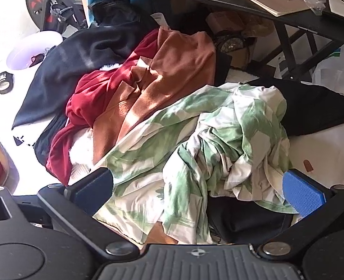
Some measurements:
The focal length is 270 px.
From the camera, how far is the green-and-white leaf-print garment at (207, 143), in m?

0.592 metres

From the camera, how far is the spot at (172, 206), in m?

0.571 metres

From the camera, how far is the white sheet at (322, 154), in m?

0.679 metres

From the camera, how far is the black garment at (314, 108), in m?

0.749 metres

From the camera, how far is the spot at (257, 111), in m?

0.570 metres

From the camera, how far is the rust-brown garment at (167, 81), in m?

0.691 metres

